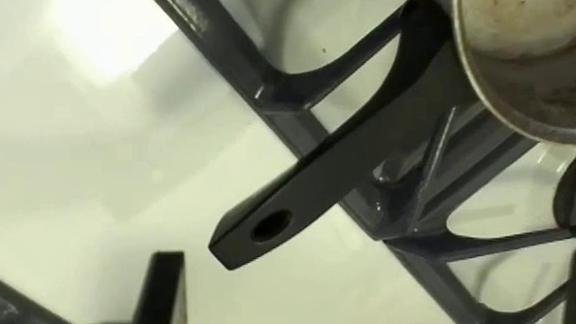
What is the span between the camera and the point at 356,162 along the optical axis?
0.845 feet

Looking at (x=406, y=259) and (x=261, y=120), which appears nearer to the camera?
(x=261, y=120)

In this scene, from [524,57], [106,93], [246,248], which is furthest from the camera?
[524,57]

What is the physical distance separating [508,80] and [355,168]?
83 mm

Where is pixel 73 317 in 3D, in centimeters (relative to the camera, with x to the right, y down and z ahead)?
(-10.8, 7.9, 35.0)

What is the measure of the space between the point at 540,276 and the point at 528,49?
9.36 inches

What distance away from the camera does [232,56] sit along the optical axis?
30.3cm

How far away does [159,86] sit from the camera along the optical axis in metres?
0.304

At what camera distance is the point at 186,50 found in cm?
30.0

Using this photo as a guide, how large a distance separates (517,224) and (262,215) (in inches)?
10.61

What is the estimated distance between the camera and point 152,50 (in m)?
0.294

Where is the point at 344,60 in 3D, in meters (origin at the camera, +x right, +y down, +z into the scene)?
(0.023, -0.041, 0.295)

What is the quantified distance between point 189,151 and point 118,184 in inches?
1.40

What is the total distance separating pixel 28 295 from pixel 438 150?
0.680 feet

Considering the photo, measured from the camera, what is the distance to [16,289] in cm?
32.9

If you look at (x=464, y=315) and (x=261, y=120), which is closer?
(x=261, y=120)

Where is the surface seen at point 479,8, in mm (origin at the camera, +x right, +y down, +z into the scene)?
(78, -63, 298)

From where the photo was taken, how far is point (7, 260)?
0.319 metres

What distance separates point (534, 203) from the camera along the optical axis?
0.463 metres

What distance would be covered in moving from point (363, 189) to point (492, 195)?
0.391 ft

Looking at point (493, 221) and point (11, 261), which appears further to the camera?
point (493, 221)

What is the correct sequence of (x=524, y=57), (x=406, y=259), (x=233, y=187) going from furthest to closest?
1. (x=406, y=259)
2. (x=233, y=187)
3. (x=524, y=57)

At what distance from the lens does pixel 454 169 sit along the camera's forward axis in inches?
14.72
